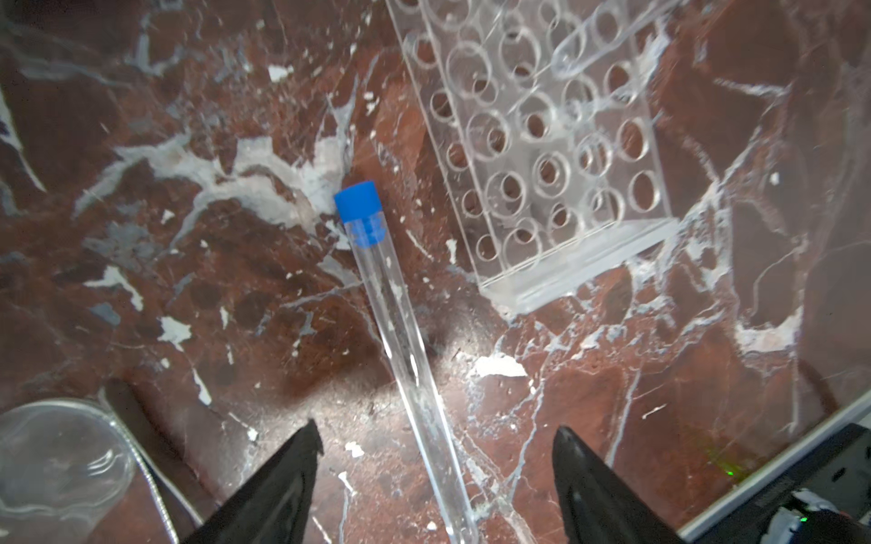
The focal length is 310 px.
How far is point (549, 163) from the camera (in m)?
0.139
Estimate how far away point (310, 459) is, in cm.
9.3
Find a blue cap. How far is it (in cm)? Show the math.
Location: (358, 202)
Edges: (342, 222), (382, 209)
Apparent size = √((382 - 342)² + (222 - 209)²) = 42 px
Physical size ≈ 1.5 cm
Depth = focal length · physical size / apparent size = 310 · 1.5 / 42 = 11.1 cm
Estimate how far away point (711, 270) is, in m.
0.178
